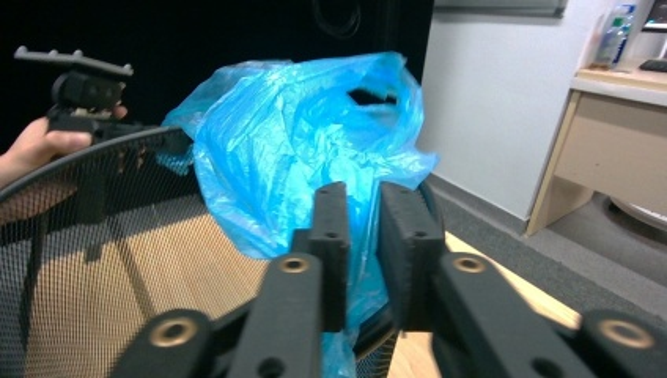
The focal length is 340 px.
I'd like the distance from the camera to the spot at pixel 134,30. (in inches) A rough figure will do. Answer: 45
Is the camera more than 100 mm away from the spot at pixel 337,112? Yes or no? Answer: yes
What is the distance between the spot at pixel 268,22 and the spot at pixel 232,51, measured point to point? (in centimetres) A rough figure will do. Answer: 19
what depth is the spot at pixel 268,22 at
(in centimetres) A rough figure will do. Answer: 138
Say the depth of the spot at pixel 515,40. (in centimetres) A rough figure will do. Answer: 136
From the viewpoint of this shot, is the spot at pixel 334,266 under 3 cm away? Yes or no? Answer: no
